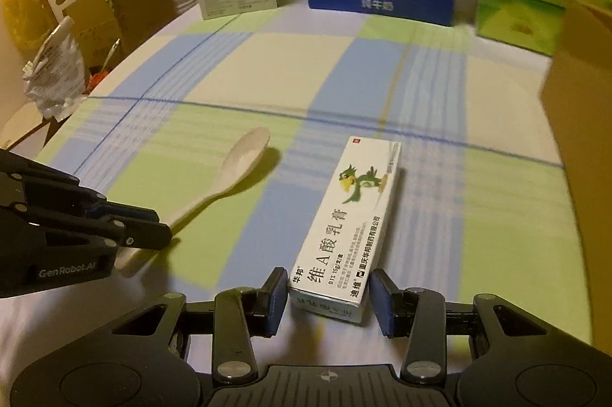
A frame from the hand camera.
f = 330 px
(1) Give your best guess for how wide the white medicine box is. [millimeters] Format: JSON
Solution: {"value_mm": 36}
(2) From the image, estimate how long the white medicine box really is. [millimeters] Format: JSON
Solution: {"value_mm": 109}
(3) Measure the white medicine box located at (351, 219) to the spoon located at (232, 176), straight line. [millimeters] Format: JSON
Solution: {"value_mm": 123}
